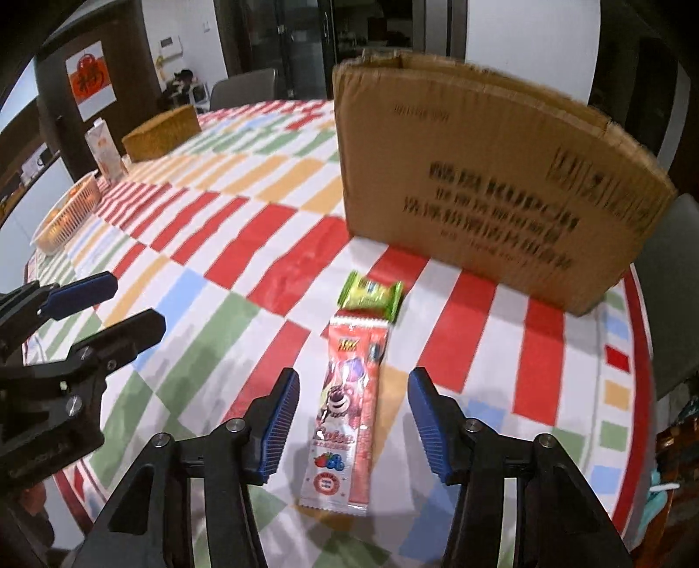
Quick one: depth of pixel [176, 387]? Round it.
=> 7 in.
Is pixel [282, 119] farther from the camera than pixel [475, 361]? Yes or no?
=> Yes.
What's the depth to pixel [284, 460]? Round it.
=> 6 in.
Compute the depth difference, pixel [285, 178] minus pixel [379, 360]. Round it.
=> 6 in.
